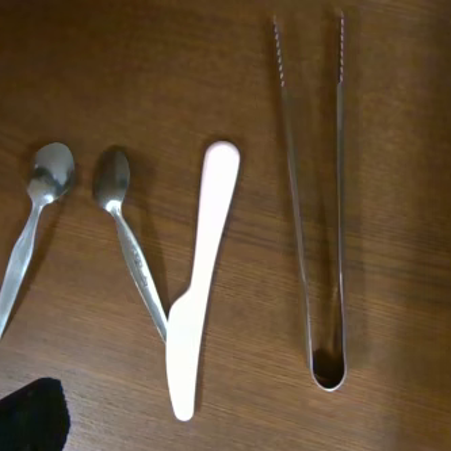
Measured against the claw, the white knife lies left.
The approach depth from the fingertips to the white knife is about 6.3 in.
